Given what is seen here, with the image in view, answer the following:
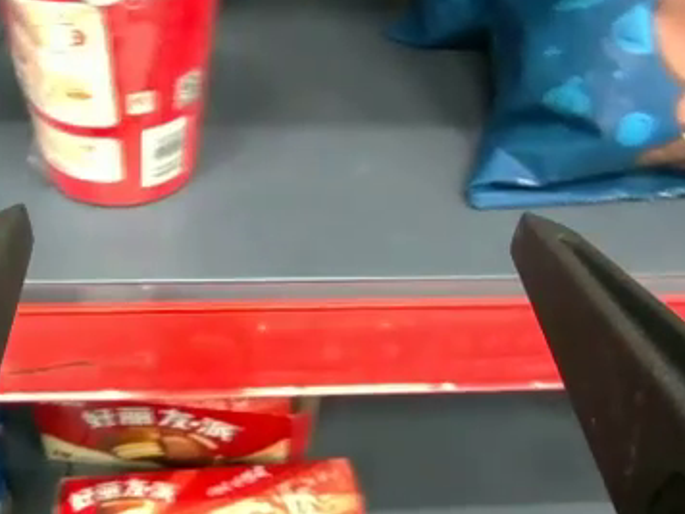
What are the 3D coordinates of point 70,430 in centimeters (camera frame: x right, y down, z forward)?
(-23.7, 15.2, 52.4)

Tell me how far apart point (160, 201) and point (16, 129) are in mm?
98

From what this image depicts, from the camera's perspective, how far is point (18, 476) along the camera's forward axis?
53.0 cm

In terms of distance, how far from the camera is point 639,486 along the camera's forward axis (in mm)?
94

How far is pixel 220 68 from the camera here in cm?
38.5

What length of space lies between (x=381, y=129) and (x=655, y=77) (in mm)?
126

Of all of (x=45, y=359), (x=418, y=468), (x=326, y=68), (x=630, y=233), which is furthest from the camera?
(x=418, y=468)

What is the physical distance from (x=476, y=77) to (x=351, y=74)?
0.08m

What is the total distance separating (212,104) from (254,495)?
304mm

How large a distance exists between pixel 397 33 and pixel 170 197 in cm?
25.1

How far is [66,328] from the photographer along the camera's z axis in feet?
0.74

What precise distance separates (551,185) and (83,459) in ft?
1.51

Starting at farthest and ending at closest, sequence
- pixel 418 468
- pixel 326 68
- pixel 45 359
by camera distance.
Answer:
pixel 418 468, pixel 326 68, pixel 45 359

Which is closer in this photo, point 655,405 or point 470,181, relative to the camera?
point 655,405

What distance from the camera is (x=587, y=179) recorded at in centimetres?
31.3

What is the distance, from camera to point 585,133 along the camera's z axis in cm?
29.2

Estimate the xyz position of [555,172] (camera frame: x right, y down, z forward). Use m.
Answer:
(0.092, -0.038, 0.300)

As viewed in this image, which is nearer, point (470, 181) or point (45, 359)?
point (45, 359)

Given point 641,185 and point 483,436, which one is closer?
point 641,185

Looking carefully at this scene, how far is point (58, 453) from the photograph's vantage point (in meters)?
0.54

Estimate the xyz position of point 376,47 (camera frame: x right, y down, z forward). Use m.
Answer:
(0.021, -0.143, 0.440)

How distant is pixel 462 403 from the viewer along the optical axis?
69.9 cm

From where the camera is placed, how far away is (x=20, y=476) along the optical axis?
0.53 metres
